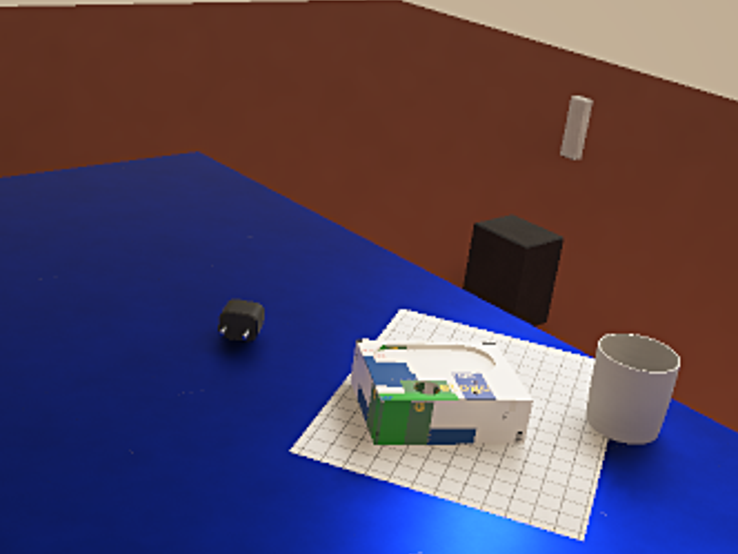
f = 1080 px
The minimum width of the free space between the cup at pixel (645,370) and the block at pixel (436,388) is 6 centimetres.
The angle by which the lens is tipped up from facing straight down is 67 deg.
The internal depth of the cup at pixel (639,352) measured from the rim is 6 centimetres.
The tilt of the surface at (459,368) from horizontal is 7 deg.
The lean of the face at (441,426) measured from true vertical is 0 deg.
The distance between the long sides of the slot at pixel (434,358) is 5 centimetres.
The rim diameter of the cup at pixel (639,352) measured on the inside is 6 centimetres.
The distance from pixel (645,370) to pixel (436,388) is 19 centimetres.
